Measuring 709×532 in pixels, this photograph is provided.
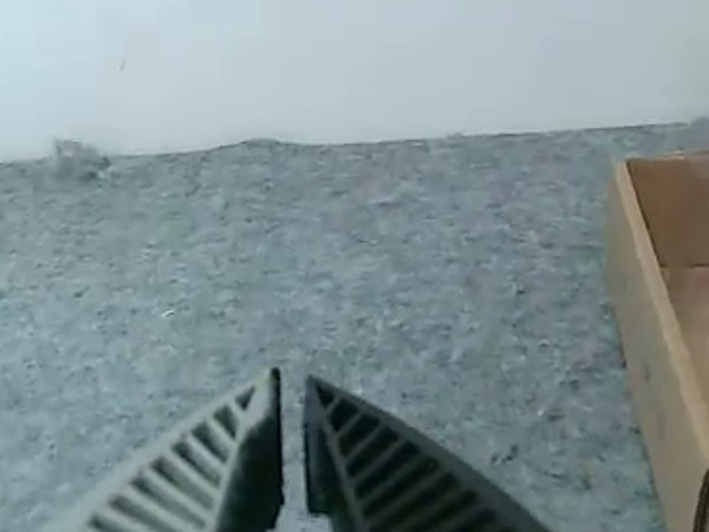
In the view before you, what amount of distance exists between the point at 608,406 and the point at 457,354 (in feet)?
0.244

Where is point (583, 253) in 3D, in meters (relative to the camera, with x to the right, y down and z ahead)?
(0.122, -0.007, 0.469)

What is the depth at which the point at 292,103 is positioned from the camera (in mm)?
600

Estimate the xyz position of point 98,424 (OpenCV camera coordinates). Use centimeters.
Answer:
(-11.6, 7.2, 40.5)

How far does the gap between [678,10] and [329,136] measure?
23.7 cm

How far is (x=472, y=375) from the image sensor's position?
0.413m

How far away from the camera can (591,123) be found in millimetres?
589

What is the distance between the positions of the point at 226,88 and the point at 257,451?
0.507 metres

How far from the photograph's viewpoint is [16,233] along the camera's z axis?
52.9cm

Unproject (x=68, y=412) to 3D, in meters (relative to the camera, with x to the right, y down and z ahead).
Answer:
(-0.132, 0.067, 0.412)

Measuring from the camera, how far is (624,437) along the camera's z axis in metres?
0.373

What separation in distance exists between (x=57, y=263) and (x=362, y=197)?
18.0 cm

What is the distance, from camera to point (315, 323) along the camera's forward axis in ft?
1.469

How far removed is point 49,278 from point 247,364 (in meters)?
0.141

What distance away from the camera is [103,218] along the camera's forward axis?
535mm

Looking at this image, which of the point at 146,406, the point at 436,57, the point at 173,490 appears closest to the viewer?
the point at 173,490

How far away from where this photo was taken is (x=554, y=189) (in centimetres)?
51.7

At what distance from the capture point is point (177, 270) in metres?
0.491

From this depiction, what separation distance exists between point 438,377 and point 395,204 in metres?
0.141

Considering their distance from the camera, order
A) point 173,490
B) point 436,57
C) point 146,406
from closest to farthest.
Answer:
point 173,490
point 146,406
point 436,57

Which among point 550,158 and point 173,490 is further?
point 550,158

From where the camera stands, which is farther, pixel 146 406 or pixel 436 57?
pixel 436 57

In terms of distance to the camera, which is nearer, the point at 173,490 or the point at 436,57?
the point at 173,490
